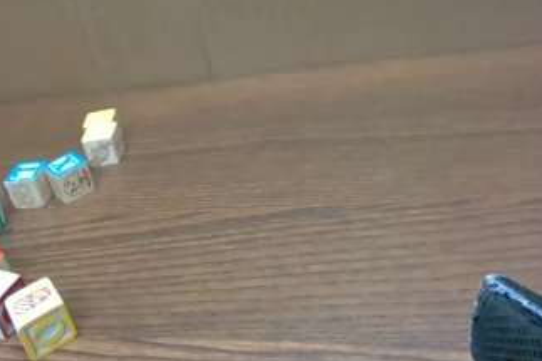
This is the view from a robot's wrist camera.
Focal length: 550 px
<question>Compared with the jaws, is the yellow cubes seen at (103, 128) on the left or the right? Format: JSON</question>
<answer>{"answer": "left"}</answer>
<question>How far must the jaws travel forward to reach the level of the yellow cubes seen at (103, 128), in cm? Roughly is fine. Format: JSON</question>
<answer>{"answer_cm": 40}</answer>
